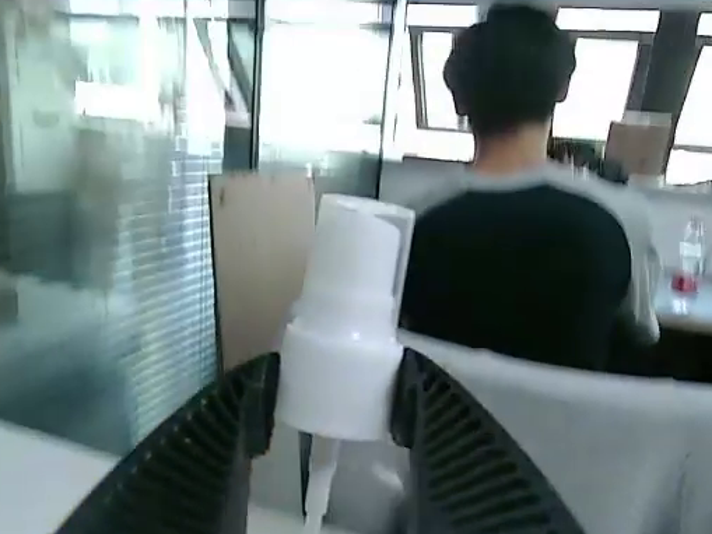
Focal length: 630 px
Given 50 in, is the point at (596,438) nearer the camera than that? Yes
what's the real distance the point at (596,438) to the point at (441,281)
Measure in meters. 0.532 m
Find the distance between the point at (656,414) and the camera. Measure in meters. 0.525 m
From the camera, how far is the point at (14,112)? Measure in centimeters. 95.7 cm
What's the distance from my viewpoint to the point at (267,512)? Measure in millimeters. 672 mm
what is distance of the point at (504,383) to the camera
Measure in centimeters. 55.2 cm
